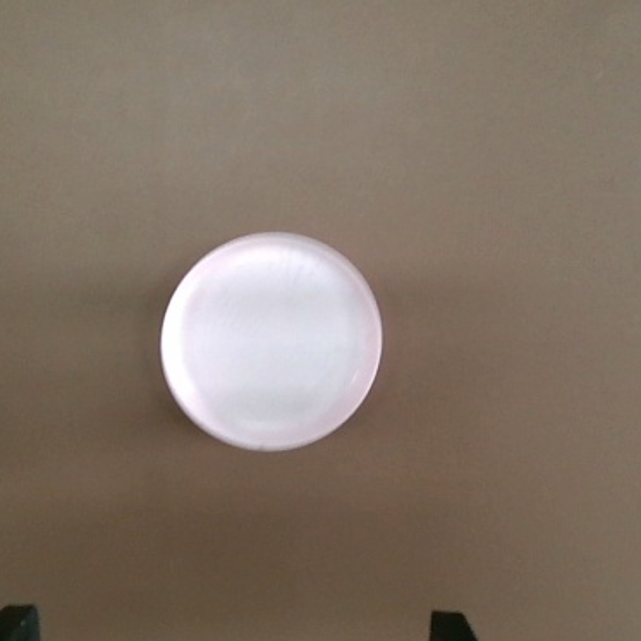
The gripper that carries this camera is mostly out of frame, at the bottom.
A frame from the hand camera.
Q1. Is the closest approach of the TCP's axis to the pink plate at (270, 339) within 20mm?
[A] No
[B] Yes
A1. A

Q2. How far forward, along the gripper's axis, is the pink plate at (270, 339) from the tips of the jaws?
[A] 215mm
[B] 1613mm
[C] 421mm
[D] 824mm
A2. C

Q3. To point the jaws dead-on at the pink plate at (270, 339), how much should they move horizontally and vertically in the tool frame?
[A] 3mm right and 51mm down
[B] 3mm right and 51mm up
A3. B

